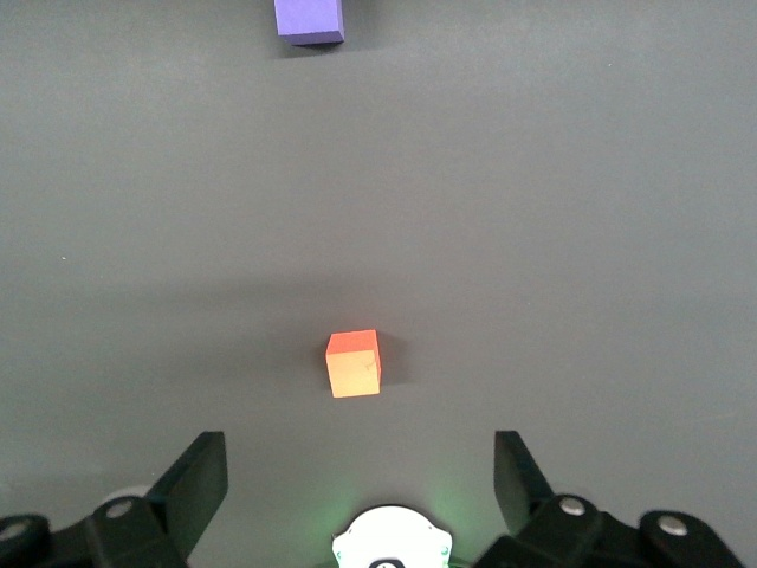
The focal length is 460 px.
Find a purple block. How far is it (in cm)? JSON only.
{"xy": [305, 23], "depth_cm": 44.4}
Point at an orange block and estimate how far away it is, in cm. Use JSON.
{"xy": [353, 361], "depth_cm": 56.1}
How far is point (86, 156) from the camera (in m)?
0.547
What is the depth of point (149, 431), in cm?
67.3
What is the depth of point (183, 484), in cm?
12.0
